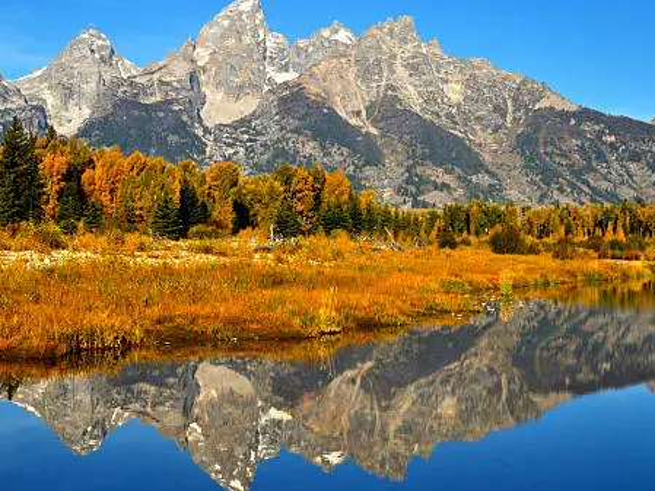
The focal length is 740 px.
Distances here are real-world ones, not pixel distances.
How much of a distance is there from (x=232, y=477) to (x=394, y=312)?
2231cm

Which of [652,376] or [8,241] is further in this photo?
[8,241]

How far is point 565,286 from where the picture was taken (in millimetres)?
67444

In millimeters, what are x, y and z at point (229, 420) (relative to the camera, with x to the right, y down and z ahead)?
(-2566, 4595, 19343)

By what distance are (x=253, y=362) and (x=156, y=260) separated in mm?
21011

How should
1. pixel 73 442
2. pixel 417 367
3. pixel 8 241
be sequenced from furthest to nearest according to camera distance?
pixel 8 241
pixel 417 367
pixel 73 442

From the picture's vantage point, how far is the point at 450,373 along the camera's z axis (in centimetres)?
2617

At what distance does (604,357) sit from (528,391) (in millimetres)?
8832

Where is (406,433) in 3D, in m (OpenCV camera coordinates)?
(1.98, 4.75, 18.71)

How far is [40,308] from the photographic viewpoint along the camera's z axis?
26827 mm

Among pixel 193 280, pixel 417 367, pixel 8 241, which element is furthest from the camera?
pixel 8 241

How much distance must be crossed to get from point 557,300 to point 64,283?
34820mm

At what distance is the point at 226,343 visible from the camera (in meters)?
28.0

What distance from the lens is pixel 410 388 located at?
2368cm

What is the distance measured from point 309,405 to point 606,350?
1794 cm

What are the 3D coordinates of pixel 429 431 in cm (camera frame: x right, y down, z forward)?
(261, 478, 1901)

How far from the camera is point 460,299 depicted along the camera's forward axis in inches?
1772

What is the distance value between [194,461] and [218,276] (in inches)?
919

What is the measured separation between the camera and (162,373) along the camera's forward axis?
75.2 ft

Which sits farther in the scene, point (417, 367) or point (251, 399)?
point (417, 367)

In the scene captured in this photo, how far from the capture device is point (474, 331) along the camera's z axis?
3558 cm

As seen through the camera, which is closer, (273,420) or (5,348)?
(273,420)

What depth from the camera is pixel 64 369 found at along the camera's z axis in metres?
22.6
